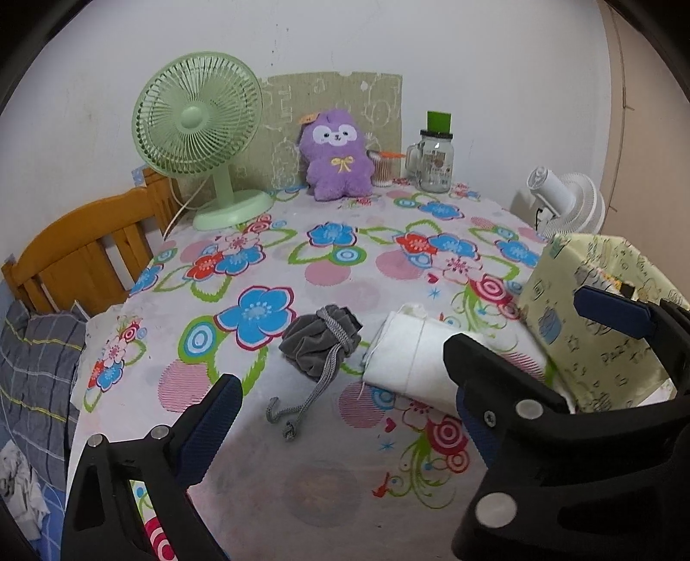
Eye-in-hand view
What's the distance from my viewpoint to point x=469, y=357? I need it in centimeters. Estimated at 8.1cm.
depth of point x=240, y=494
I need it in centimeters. 12.8cm.
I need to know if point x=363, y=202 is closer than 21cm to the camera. nope
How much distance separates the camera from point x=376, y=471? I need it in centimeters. It's about 14.4cm away.
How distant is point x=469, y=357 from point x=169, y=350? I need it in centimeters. About 26.2cm apart.
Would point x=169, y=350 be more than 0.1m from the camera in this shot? yep
